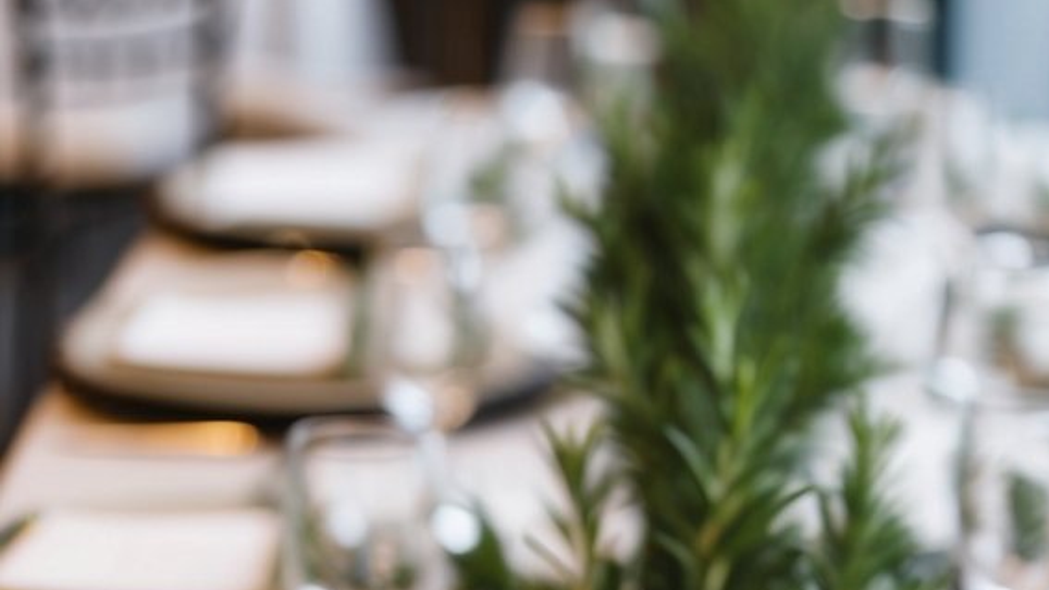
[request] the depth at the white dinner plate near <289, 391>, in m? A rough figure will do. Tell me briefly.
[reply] Approximately 2.4m.
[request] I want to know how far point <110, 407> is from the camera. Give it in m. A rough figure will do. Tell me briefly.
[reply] 2.4m from the camera.
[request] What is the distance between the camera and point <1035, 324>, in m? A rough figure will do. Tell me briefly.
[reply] Somewhere near 2.4m.
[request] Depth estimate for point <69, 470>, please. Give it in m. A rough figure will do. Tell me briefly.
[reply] About 2.2m.
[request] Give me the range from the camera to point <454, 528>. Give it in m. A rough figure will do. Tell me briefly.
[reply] 1.9m or so.
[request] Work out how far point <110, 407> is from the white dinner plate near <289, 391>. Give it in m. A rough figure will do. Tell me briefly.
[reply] I get 0.1m.
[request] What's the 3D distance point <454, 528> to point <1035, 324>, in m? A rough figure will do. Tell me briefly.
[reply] Best guess: 0.6m.
